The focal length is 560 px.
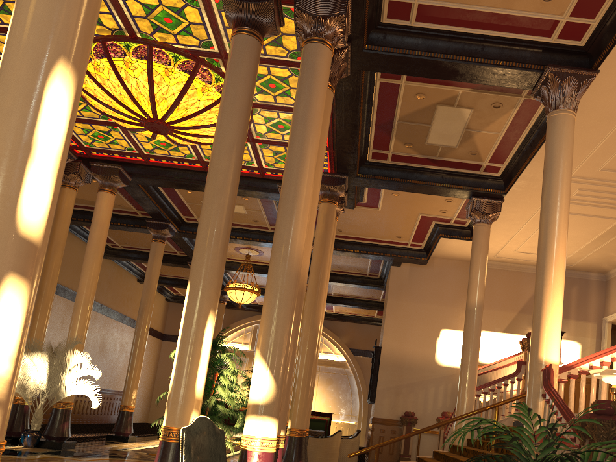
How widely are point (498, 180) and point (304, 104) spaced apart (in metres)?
5.93

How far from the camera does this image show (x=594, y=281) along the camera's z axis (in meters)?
16.2

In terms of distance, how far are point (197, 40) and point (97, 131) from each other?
166 inches

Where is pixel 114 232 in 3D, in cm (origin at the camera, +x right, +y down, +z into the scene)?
(-610, 12, 1883)

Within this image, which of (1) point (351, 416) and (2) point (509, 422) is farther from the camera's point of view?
(1) point (351, 416)

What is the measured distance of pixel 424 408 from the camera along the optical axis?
15.6m

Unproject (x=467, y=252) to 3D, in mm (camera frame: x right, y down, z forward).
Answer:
(4599, 583, 16096)

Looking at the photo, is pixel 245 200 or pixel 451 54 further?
pixel 245 200

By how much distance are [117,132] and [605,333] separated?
45.1 ft

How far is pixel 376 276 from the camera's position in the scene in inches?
773

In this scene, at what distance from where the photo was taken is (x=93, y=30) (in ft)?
10.3

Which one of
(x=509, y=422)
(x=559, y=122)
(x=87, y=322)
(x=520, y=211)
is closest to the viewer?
(x=559, y=122)

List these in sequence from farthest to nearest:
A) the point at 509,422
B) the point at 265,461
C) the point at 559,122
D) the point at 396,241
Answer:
the point at 396,241 > the point at 509,422 > the point at 559,122 > the point at 265,461

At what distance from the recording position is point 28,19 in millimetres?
2935

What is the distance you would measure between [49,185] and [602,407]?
4477 mm

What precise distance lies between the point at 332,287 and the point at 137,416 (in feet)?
36.7

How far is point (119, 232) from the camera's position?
18.8m

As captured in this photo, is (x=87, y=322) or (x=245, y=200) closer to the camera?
(x=87, y=322)

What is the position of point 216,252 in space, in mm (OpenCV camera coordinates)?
(-961, 236, 6167)

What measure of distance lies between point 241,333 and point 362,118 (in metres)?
19.8

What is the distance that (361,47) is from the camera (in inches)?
305

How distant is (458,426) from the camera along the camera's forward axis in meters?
10.1

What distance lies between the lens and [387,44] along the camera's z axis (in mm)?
7768
